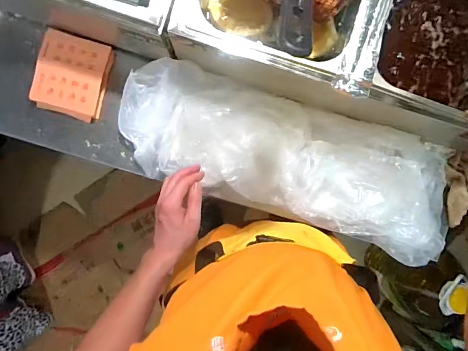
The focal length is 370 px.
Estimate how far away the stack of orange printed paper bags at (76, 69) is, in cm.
72.4
